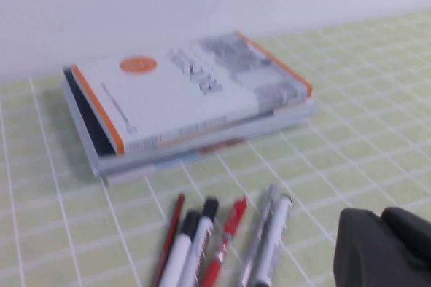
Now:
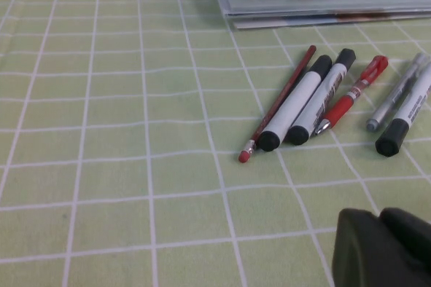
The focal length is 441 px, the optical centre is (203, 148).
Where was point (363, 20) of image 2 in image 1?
[223, 148]
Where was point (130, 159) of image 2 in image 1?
out of view
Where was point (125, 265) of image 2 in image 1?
out of view
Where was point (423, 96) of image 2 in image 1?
[277, 244]
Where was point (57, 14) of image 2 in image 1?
out of view
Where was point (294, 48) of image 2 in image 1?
[165, 196]
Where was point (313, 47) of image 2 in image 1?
[182, 196]
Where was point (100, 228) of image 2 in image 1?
out of view
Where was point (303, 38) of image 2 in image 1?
[172, 181]
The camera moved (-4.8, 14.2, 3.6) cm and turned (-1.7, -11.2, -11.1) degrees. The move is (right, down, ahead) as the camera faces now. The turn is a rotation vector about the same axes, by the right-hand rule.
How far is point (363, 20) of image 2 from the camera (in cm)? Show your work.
Match in image 1: (223, 148)
Lens distortion: small
With the camera's turn undone = (223, 148) rotated by (1.7, 11.2, 11.1) degrees = (312, 147)
Parallax in y = 147 − 20 = 127 px
Pixels from centre = 147 − 148 = -1 px
Depth = (focal length × move down − pixels from centre × move ahead) / parallax = (441 × 14.2 − (-1) × 3.6) / 127 = (6262.2 − (-3.6)) / 127 = 6265.8 / 127 = 49.3 cm
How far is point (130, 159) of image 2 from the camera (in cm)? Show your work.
Match in image 1: out of view, so can't triangulate
Depth ≈ 31.6 cm
